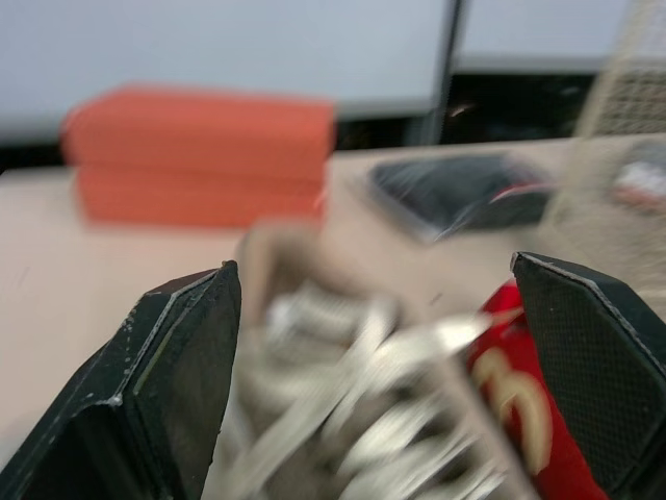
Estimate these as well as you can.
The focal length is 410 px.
Between the point at [376, 319] and the point at [157, 297], the object deeper in the scene is the point at [376, 319].
The depth of the point at [30, 447] is 5 cm.
The camera is separated from the point at [453, 465] by 19 cm.
Seen from the camera, the point at [171, 343] lies at a depth of 6 cm.
The picture puts the point at [438, 73] at a depth of 75 cm.
Going straight from the point at [438, 73] to the point at [171, 343] covers 79 cm.
The picture puts the point at [297, 197] at a depth of 37 cm.
